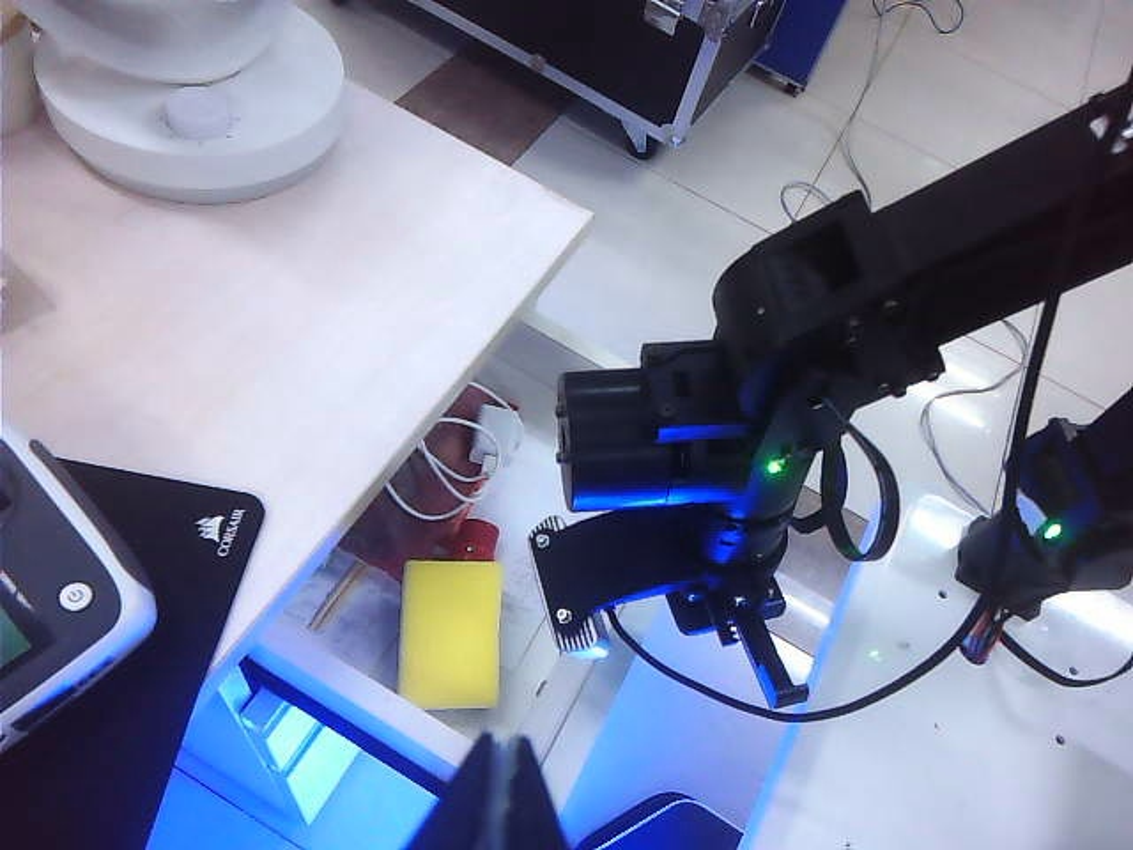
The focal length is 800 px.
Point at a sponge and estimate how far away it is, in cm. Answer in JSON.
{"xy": [450, 597], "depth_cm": 57.9}
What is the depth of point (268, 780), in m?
0.757
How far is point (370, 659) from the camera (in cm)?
59.5
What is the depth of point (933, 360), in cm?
27.8
